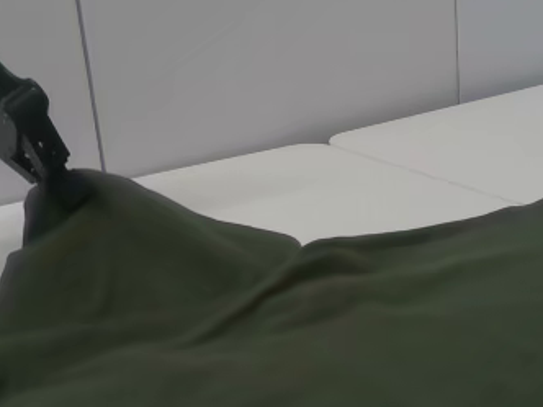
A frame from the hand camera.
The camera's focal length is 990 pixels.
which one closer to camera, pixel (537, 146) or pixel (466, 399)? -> That would be pixel (466, 399).
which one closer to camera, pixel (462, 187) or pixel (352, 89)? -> That would be pixel (462, 187).
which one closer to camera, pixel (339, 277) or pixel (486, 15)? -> That would be pixel (339, 277).
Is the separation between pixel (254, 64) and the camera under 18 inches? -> no
